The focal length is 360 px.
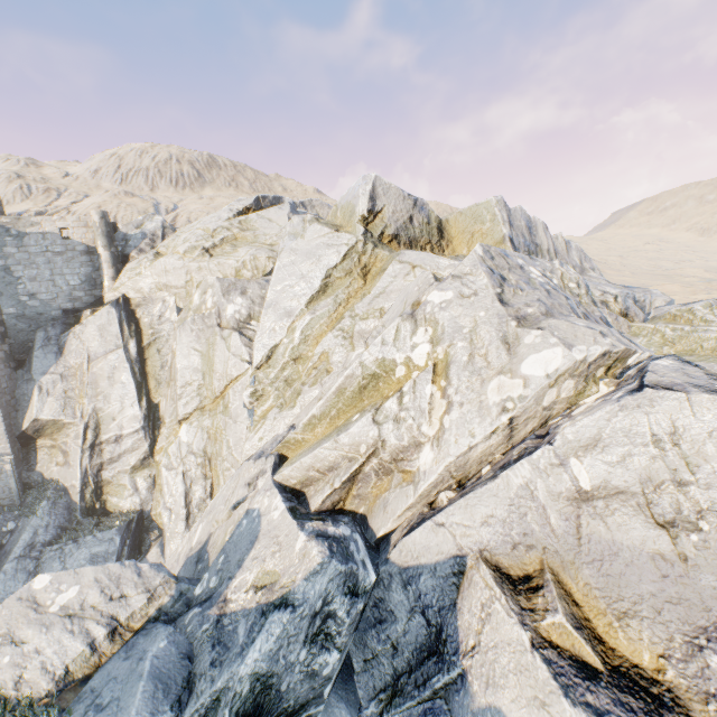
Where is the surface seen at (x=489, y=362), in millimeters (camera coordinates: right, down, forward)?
(2632, 79, 7230)

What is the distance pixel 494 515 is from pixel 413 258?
10.9 metres

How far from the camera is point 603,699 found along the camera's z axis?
143 inches

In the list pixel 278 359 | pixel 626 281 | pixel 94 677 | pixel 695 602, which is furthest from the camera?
pixel 626 281

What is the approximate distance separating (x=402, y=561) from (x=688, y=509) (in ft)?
13.6

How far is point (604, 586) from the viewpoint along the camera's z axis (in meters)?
4.62

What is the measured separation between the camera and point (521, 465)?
5824 millimetres

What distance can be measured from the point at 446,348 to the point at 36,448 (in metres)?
26.5

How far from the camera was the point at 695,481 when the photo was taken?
4.54 m

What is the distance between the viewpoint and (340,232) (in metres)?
16.8

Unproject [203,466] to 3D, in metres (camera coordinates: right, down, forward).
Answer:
(-7.14, 4.98, 16.50)

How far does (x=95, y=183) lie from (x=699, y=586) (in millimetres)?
101340

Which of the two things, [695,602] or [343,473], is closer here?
[695,602]

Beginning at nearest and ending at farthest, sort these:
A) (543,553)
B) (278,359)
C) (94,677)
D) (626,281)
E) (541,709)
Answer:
(541,709), (543,553), (94,677), (278,359), (626,281)

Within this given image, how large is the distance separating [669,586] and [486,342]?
15.0 ft

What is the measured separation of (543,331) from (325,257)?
38.5 ft

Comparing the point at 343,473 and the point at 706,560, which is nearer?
the point at 706,560

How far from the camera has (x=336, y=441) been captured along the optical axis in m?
8.15

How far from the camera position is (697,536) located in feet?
14.1

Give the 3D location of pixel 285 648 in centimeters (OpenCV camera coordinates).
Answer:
(-109, 430, 532)

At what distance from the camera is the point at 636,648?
4223 millimetres

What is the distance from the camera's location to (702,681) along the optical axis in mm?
3684

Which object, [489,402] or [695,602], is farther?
[489,402]
